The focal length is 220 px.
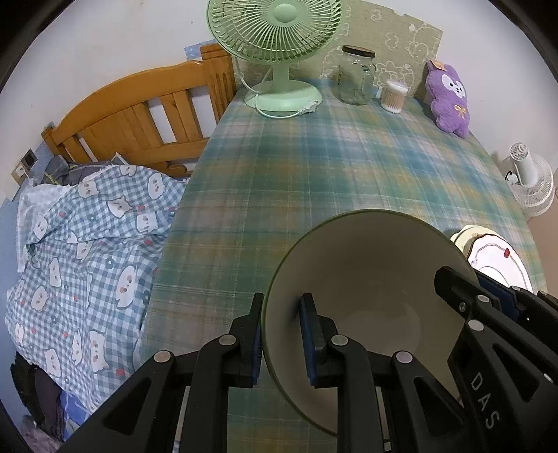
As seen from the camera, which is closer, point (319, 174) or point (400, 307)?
point (400, 307)

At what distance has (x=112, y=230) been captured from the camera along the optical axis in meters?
0.463

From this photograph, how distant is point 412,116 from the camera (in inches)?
15.08

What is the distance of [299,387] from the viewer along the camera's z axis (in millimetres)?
85

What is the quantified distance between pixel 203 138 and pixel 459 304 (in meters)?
0.744

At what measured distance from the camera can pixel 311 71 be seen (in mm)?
428

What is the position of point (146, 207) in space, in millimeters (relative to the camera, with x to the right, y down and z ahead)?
(-417, -112, 565)

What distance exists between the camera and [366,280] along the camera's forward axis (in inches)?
5.60

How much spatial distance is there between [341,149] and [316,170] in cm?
7.0

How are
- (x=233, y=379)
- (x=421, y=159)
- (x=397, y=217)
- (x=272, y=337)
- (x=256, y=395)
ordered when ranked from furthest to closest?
(x=421, y=159) → (x=256, y=395) → (x=397, y=217) → (x=272, y=337) → (x=233, y=379)

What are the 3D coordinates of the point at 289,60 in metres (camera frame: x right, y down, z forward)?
(0.014, -0.314, 0.269)

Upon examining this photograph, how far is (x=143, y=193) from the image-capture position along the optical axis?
1.939 ft

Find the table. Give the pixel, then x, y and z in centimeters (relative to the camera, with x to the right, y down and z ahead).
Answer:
[314,167], at (4.5, -10.3, 27.8)

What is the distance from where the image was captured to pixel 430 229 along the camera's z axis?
11.0 centimetres

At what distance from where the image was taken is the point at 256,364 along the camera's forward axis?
0.071 metres

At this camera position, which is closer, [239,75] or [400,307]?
[400,307]

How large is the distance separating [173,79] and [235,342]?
649 mm

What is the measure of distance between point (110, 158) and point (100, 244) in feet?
1.462
